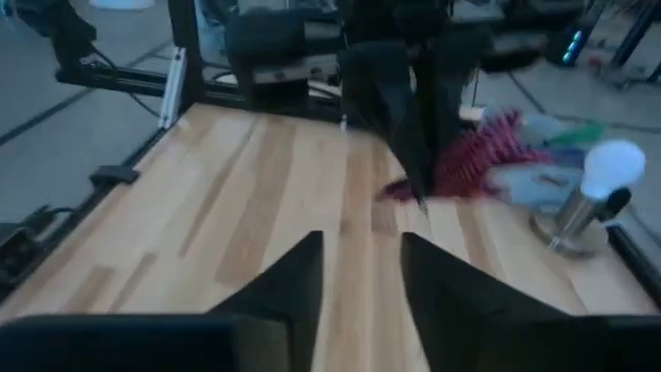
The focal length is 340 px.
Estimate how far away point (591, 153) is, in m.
0.43
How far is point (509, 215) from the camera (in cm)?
52.4
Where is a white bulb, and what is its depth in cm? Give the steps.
Position in the image: (614, 166)
Edges: (597, 145), (621, 187)
Size in pixels = √((621 - 597)² + (187 - 145)²) = 48 px
Real size ≈ 6.1 cm
Distance = focal length × real size / size in pixels = 340 × 6.1 / 48 = 43.2 cm
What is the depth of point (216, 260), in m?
0.39
